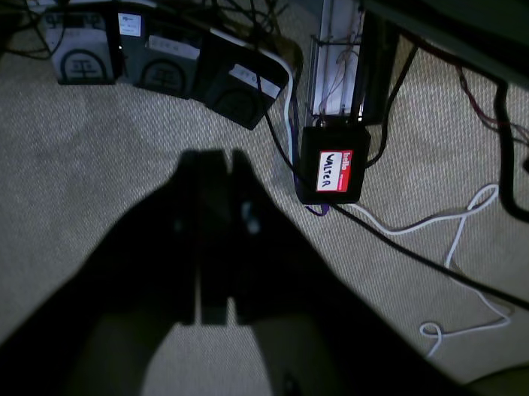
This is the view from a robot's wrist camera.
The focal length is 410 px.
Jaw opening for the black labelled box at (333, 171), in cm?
The black labelled box at (333, 171): about 9.9 centimeters.
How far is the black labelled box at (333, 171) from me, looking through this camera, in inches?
It's roughly 24.5 inches from the lens.
